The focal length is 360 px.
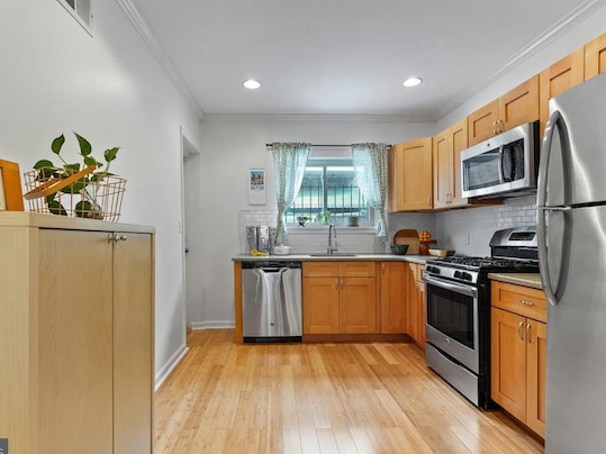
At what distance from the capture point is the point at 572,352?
1455mm

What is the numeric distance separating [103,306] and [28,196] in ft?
1.32

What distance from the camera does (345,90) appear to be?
12.0ft

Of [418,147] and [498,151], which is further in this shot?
[418,147]

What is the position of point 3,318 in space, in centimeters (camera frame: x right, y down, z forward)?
(-57, 17, 65)

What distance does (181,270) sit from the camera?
11.3ft

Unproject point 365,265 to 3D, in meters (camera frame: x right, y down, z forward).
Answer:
(0.67, 0.42, 3.86)

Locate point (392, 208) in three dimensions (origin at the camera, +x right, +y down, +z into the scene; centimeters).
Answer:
(108, -22, 433)

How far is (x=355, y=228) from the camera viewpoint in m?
4.49

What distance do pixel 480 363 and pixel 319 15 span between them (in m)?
2.55

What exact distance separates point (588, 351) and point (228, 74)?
3.17 m

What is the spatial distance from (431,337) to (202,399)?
1887 mm

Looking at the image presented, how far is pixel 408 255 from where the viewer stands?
169 inches

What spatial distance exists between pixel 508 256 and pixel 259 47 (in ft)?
8.84

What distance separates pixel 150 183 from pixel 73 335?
1.93 m

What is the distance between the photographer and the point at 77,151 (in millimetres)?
1659

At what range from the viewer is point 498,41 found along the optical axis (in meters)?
2.79

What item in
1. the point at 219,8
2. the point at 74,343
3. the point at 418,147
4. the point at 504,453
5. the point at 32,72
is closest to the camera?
the point at 74,343

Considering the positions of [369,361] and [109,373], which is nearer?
[109,373]

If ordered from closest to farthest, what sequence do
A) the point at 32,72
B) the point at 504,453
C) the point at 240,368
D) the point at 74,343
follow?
the point at 74,343 → the point at 32,72 → the point at 504,453 → the point at 240,368

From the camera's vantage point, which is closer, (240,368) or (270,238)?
(240,368)

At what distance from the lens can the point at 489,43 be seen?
111 inches

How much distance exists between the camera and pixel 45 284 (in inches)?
28.2
